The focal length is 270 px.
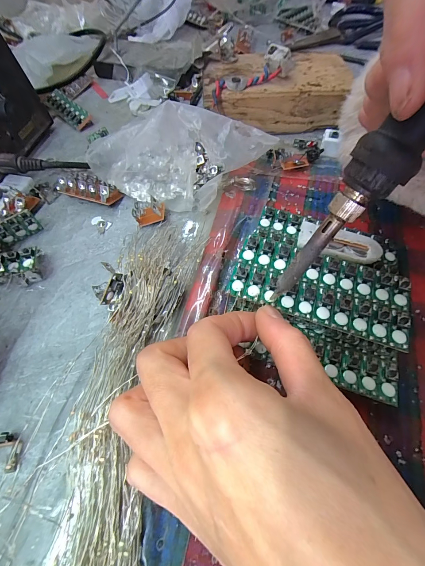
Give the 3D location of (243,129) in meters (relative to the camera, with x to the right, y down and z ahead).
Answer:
(0.024, -0.116, 0.203)

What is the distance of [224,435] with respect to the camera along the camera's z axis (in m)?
0.071

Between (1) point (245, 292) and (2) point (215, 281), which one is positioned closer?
(1) point (245, 292)

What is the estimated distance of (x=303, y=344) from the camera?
109 mm

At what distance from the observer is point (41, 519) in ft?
0.410

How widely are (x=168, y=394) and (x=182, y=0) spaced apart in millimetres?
498

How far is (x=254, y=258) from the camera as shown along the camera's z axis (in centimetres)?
15.9

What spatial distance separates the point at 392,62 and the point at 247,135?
132 mm

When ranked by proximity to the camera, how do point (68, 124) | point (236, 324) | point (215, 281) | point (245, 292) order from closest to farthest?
point (236, 324) → point (245, 292) → point (215, 281) → point (68, 124)

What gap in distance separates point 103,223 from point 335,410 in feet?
0.655

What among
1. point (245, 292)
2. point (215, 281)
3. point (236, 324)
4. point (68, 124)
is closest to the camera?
point (236, 324)

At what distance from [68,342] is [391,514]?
168mm

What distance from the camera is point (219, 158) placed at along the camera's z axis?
20.3 centimetres

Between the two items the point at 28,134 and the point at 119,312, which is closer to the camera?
the point at 119,312

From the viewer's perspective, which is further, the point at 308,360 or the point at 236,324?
the point at 236,324

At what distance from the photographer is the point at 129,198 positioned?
8.91 inches

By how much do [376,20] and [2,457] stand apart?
64.2 cm

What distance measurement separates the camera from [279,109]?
25.2 cm

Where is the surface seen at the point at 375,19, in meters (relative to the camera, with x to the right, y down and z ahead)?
(0.239, -0.388, 0.395)

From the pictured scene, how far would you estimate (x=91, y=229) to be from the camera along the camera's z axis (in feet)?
0.696

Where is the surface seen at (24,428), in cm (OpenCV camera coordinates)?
(-10.0, 7.7, 14.2)

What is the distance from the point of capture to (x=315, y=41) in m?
0.374

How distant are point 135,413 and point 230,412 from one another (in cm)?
5.0
